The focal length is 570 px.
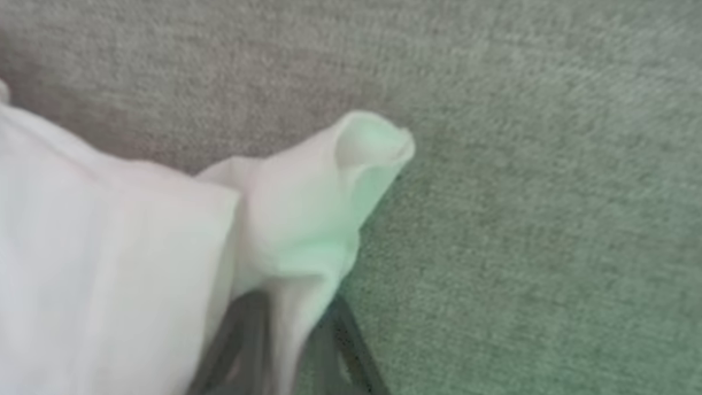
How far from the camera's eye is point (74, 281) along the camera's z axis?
79 millimetres

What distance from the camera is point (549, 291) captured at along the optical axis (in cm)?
9.4

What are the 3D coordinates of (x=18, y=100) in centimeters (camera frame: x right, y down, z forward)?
(-5.9, -1.8, 9.6)

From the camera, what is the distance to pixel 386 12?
8.9cm

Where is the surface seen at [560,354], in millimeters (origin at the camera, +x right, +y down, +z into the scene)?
(33, 25, 95)

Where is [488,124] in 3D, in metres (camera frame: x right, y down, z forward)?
(0.021, -0.011, 0.091)

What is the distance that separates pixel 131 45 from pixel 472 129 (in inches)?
2.26

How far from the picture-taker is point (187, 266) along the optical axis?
0.079m

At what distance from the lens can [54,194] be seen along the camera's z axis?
7.9 cm

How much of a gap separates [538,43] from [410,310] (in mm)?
46

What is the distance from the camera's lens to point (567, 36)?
88 millimetres

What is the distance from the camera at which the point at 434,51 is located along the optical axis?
0.294 feet

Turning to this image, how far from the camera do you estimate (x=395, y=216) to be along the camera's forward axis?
9.4 centimetres

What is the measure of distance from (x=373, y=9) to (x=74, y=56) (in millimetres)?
52

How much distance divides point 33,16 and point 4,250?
0.042 metres

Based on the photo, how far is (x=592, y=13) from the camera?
0.287 feet

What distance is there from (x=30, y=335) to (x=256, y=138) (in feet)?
0.152
